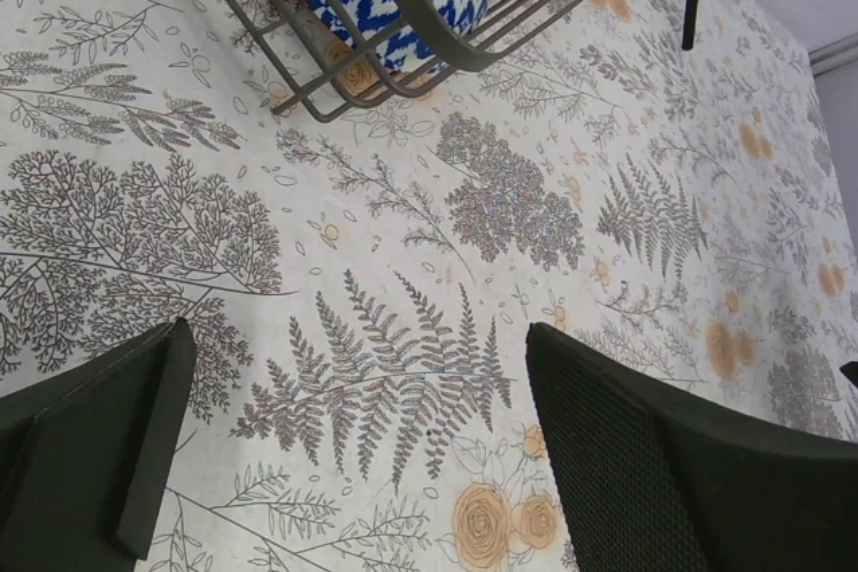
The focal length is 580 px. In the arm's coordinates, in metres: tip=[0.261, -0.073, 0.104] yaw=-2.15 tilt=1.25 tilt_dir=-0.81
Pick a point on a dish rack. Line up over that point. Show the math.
Dish rack: pixel (525, 8)
Where the gripper would land: (220, 366)
Gap right in the image ≈ 0.199 m
Gap up in the image ≈ 0.260 m
Image right, in the arm's axes = (cos(yaw), sin(yaw)) = (cos(-2.15), sin(-2.15)) = (-0.547, -0.837)
Image up, in the arm's axes = (-sin(yaw), cos(yaw)) = (0.837, -0.547)
Move = gap right × image right + gap up × image up = 0.199 × (-0.547, -0.837) + 0.260 × (0.837, -0.547) = (0.109, -0.309) m
Target = tip + move = (0.261, -0.073) + (0.109, -0.309) = (0.370, -0.382) m
Distance to move = √(0.109² + (-0.309)²) = 0.328 m
Lined up before the move (within 0.02 m)? 0.328 ≥ 0.02, so no
